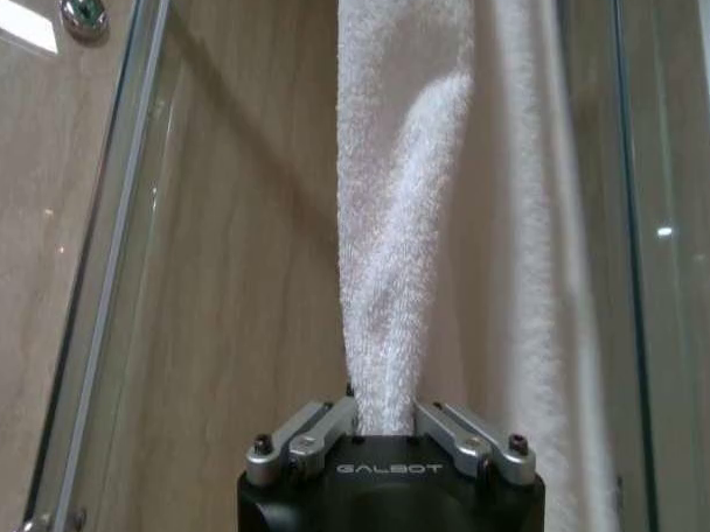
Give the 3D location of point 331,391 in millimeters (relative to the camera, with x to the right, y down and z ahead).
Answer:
(-68, 268, 1081)

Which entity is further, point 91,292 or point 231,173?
point 231,173

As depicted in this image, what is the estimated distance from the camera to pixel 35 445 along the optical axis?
2.451 ft

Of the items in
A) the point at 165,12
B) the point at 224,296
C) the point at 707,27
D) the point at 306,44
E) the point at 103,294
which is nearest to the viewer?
the point at 103,294

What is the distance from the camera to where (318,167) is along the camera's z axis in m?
1.153

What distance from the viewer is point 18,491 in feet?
2.379

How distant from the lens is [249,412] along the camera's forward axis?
0.968 m

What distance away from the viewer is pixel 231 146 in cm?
102.0

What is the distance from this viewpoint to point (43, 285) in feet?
2.571

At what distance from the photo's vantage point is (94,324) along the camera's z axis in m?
0.453

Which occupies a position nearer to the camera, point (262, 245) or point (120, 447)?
point (120, 447)

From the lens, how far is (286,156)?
1101 mm

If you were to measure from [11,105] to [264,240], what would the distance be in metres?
0.565

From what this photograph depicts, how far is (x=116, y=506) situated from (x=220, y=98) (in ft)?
2.500

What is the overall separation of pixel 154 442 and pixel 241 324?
0.903 ft

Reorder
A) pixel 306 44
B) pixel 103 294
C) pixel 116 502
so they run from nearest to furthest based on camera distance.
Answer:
pixel 103 294
pixel 116 502
pixel 306 44

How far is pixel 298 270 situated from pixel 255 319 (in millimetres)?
162

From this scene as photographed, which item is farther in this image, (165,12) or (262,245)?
(262,245)

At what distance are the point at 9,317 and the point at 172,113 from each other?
468 millimetres

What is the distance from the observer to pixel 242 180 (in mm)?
1027

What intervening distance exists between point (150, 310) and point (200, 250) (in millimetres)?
157

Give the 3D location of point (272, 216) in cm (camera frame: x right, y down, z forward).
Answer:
(-22.9, -10.4, 106.0)

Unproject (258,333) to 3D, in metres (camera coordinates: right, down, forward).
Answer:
(-0.254, 0.133, 1.005)
